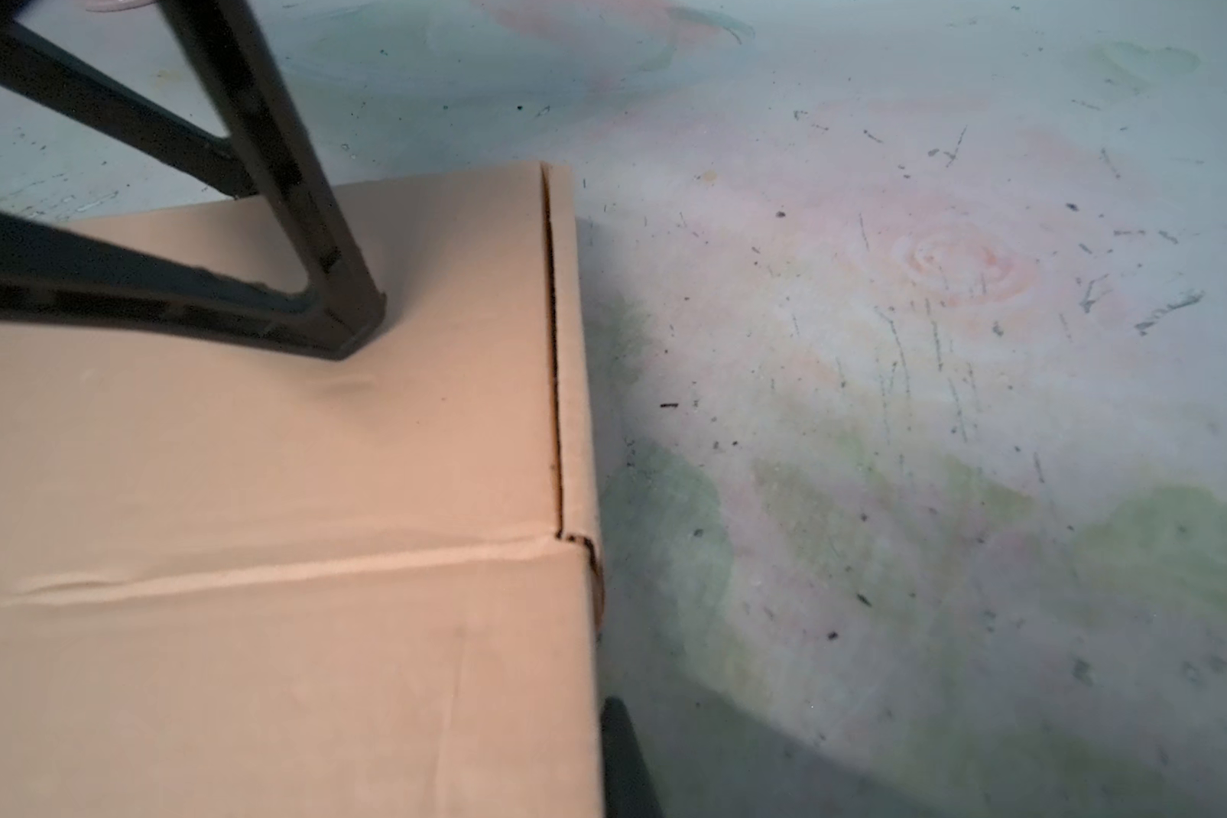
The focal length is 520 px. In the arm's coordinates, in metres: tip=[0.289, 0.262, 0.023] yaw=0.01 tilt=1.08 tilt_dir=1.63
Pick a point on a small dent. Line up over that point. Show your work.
Small dent: pixel (351, 385)
Spot straight below the gripper: (591, 732)
Offset right in the picture ≈ -0.044 m
Offset up in the picture ≈ 0.051 m
Picture right, in the arm's axes = (cos(yaw), sin(yaw)) = (cos(0.01), sin(0.01)) = (1.000, 0.010)
Picture up, in the arm's axes = (-sin(yaw), cos(yaw)) = (-0.010, 1.000)
Move = offset right × picture right + offset up × picture up = -0.044 × (1.000, 0.010) + 0.051 × (-0.010, 1.000) = (-0.045, 0.051) m
Goal = tip + move = (0.289, 0.262) + (-0.045, 0.051) = (0.244, 0.313) m
Distance to move = √((-0.045)² + 0.051²) = 0.068 m
Lined up to begin with (within 0.02 m)? 0.068 ≥ 0.02, so no
